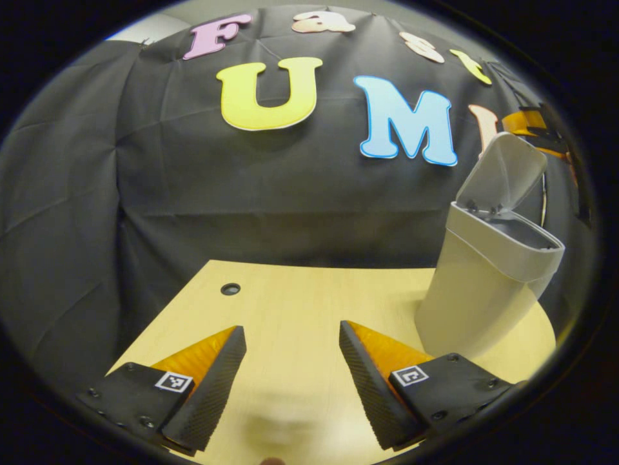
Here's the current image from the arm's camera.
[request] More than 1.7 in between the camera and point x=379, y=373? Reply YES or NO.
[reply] YES.
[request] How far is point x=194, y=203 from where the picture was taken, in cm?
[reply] About 62.1 cm.
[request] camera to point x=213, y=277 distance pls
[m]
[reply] About 0.594 m.
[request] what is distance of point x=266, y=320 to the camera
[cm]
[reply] About 43.7 cm.
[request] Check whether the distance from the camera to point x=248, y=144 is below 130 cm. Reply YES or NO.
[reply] YES.
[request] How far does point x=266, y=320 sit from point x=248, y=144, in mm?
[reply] About 549 mm.
